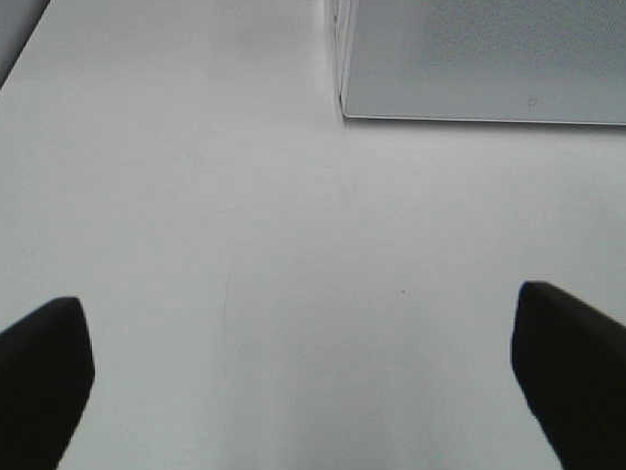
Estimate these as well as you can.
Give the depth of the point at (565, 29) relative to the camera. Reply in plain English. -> Somewhere near 47 centimeters.
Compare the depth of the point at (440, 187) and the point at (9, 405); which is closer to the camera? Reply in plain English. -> Looks like the point at (9, 405).
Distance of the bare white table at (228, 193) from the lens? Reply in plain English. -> Around 49 centimeters.
